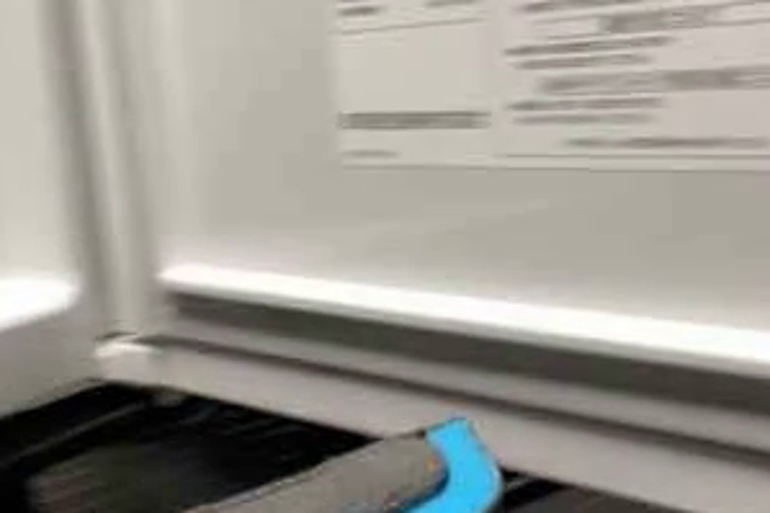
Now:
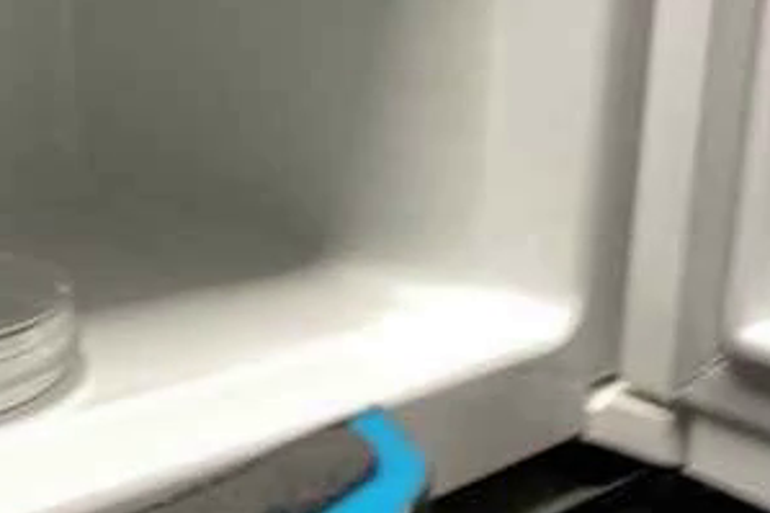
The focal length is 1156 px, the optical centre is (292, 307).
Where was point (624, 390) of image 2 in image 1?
[124, 341]
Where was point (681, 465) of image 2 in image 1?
[165, 383]
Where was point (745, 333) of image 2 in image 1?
[167, 274]
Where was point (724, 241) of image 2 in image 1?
[149, 216]
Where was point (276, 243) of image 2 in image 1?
out of view
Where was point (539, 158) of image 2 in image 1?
[25, 175]
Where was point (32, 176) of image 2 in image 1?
out of view
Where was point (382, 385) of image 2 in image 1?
out of view
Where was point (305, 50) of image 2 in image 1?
out of view
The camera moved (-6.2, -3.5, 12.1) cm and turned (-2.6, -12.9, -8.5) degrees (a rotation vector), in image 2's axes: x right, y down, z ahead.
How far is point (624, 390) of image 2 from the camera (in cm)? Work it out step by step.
Same point in image 1: (124, 341)
Lens distortion: small
Corrected for the turn = (124, 341) rotated by (2.6, 12.9, 8.5) degrees = (385, 283)
Shift in x = 385 - 624 = -239 px
Pixels from centre = 385 - 292 = 93 px
Depth = (focal length × move right - pixels from centre × move ahead) / shift = (1156 × (-6.2) - 93 × 12.1) / (-239) = (-7167.2 - 1125.3) / (-239) = -8292.5 / (-239) = 34.7 cm
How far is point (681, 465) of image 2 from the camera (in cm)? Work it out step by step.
Same point in image 1: (165, 383)
Lens distortion: small
Corrected for the turn = (165, 383) rotated by (2.6, 12.9, 8.5) degrees = (420, 330)
Shift in x = 420 - 681 = -261 px
Pixels from centre = 420 - 292 = 128 px
Depth = (focal length × move right - pixels from centre × move ahead) / shift = (1156 × (-6.2) - 128 × 12.1) / (-261) = (-7167.2 - 1548.8) / (-261) = -8716 / (-261) = 33.4 cm
